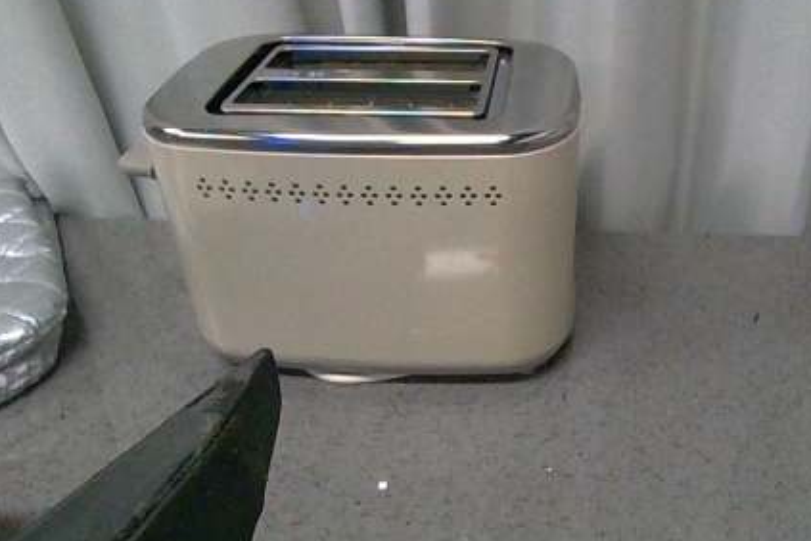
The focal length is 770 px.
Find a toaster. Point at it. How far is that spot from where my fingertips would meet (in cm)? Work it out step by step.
Where the fingertips would meet: at (574, 370), depth ≈ 10.0 cm
Toaster: at (370, 190), depth ≈ 41.0 cm
Forward = object depth - fingertip depth = 41.0 - 10.0 = 31.0 cm
Right of the fingertips ≈ -8.5 cm
Down from the fingertips ≈ -2.7 cm
Total distance = sqrt(forward^2 + right^2 + down^2) = sqrt(31.0^2 + (-8.5)^2 + (-2.7)^2) = 32.3 cm
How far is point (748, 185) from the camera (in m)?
0.641
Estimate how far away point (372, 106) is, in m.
0.423
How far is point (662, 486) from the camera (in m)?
0.421
